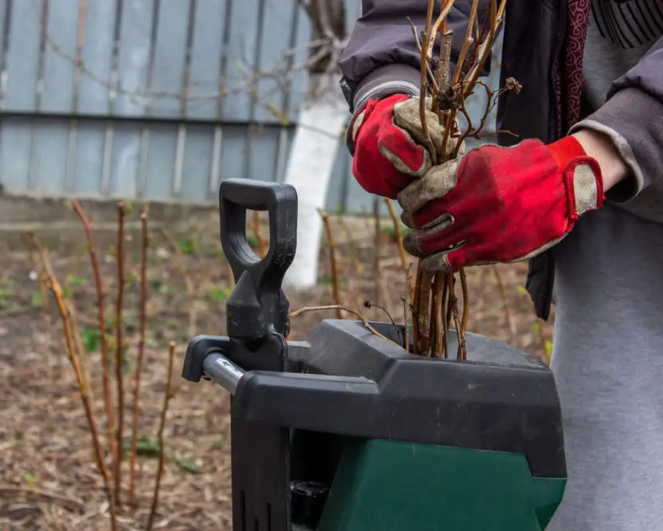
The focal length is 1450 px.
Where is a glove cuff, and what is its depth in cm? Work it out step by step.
Pixel: (579, 176)
Endpoints: (565, 137), (590, 210)
Size in pixels = sqrt((590 - 565)**2 + (210 - 137)**2) = 77 px
True size ~ 7.4 cm
Depth = focal length * true size / size in pixels = 1450 * 7.4 / 77 = 139.4 cm
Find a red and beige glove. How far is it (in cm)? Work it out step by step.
Pixel: (499, 204)
Endpoints: (406, 237), (599, 172)
Size in pixels = sqrt((599 - 406)**2 + (237 - 172)**2) = 204 px
True size ~ 19.3 cm
Depth = focal length * true size / size in pixels = 1450 * 19.3 / 204 = 137.2 cm
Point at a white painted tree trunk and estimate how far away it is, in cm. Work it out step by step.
Pixel: (313, 172)
Endpoints: (300, 287), (325, 76)
Size in pixels = sqrt((325 - 300)**2 + (287 - 76)**2) = 212 px
True size ~ 64.3 cm
Depth = focal length * true size / size in pixels = 1450 * 64.3 / 212 = 439.8 cm
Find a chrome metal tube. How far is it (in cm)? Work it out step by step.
Pixel: (223, 372)
Endpoints: (205, 357), (237, 384)
Size in pixels = sqrt((237 - 205)**2 + (384 - 357)**2) = 42 px
True size ~ 4.0 cm
Depth = focal length * true size / size in pixels = 1450 * 4.0 / 42 = 138.1 cm
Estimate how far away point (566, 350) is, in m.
1.71
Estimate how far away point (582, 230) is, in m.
1.69
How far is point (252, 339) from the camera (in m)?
1.40
